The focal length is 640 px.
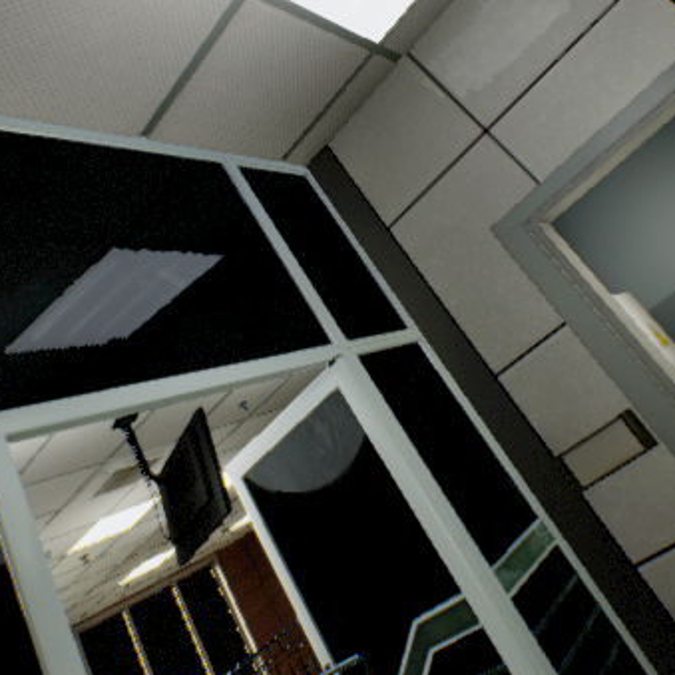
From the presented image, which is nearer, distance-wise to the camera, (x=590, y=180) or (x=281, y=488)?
(x=590, y=180)

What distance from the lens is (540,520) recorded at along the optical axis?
10.6 feet

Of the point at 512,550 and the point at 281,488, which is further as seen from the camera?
the point at 281,488

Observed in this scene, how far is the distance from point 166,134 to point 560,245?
2.01 meters

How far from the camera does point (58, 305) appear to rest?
2.10m

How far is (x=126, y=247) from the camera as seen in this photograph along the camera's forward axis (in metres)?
2.46

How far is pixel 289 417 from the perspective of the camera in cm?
312

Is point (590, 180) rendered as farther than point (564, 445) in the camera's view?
No

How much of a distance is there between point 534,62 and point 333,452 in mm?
2127

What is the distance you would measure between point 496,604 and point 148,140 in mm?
2448

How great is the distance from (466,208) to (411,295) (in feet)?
1.90

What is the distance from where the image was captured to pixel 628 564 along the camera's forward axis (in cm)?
309

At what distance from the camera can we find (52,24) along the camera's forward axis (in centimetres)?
213

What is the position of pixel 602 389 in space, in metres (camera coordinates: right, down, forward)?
(1.24, 0.21, 3.06)

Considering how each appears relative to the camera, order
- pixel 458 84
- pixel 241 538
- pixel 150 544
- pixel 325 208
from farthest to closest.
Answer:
1. pixel 241 538
2. pixel 150 544
3. pixel 325 208
4. pixel 458 84

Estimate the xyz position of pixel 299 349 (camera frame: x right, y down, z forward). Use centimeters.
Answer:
(-16, 3, 280)

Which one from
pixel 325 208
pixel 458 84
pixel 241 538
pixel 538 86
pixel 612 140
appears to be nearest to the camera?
pixel 612 140

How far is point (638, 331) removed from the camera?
120 inches

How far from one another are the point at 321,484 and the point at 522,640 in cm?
100

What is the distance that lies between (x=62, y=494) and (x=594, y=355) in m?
5.72

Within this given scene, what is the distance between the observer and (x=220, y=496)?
528cm

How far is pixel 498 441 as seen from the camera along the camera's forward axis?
11.1 ft

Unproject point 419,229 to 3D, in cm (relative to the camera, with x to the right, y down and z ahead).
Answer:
(46, -62, 351)
